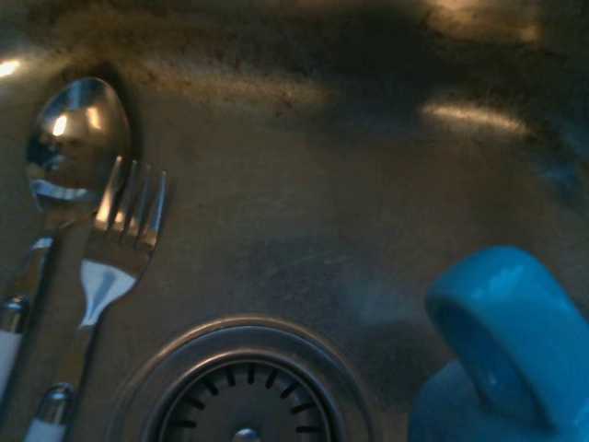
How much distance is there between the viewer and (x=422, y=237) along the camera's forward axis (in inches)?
10.51

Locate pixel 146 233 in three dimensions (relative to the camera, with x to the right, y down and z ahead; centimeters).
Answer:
(-7.2, 0.4, 25.6)

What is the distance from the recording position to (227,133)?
0.265 metres

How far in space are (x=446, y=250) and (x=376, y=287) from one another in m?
0.039

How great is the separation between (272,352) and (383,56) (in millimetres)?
150

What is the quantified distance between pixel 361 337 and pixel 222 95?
13.3cm

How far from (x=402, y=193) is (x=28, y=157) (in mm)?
173

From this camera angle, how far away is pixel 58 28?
25.5 cm

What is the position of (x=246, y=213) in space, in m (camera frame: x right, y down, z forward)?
(-0.027, -0.005, 0.261)

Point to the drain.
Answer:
(243, 395)

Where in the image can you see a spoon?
(72, 144)

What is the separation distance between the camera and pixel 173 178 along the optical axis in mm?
261

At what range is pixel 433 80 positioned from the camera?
0.889ft

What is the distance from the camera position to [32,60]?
25.6cm

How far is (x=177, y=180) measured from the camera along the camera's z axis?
0.261m

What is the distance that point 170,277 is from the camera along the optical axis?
10.04 inches

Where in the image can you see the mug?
[501, 354]
